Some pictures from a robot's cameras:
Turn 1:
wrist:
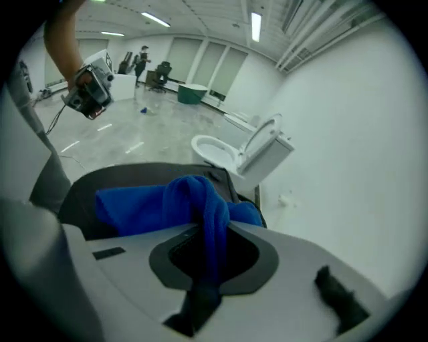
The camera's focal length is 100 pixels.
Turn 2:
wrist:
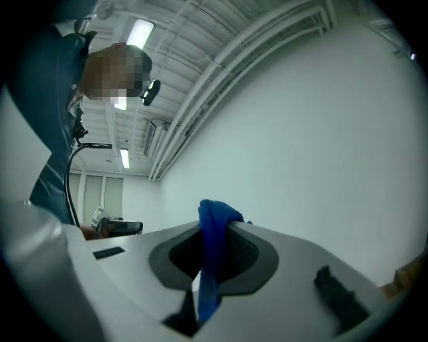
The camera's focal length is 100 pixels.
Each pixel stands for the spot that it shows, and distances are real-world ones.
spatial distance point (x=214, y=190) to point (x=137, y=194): 3.53 metres.
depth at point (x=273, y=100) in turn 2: 0.79 metres.
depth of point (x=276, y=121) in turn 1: 0.49 metres.
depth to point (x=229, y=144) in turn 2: 1.19 metres.
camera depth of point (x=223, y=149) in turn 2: 1.27 metres.
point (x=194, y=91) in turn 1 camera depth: 2.68 metres.
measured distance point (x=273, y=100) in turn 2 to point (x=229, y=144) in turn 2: 0.67 metres.
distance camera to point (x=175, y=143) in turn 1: 1.31 metres.
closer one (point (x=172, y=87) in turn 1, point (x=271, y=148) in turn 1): Point (x=271, y=148) in turn 1.
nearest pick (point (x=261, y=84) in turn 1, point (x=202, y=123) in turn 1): Point (x=202, y=123) in turn 1.
